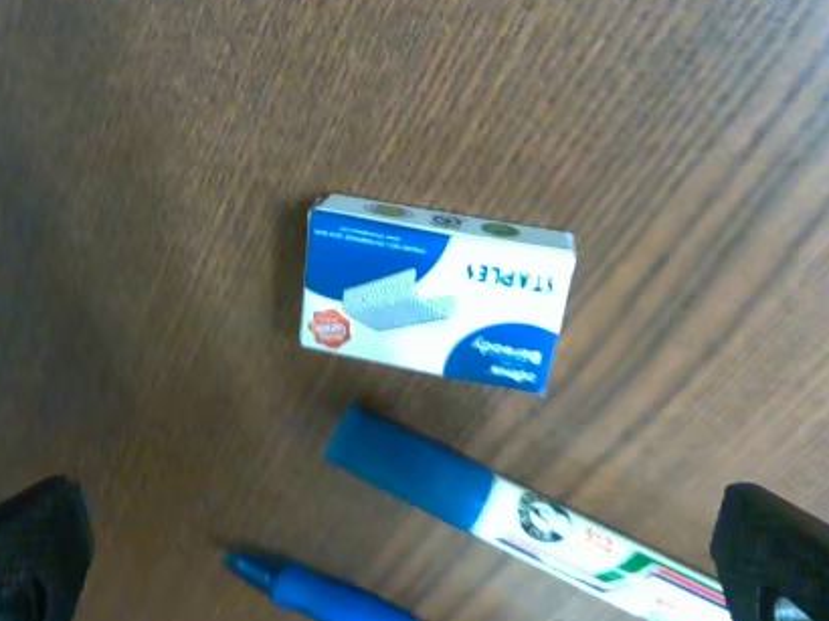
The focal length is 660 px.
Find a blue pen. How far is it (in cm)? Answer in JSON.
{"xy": [310, 593], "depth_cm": 17.5}
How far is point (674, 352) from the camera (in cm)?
14.0
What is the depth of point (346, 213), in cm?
13.0
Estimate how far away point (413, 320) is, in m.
0.13
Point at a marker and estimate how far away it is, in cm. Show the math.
Position in the image: (381, 452)
Edge pixels: (521, 558), (550, 500)
Size in pixels = sqrt((550 - 521)^2 + (558 - 500)^2) = 65 px
Real size: about 1.4 cm
Distance from the camera = focal length * real size / size in pixels = 660 * 1.4 / 65 = 14.2 cm
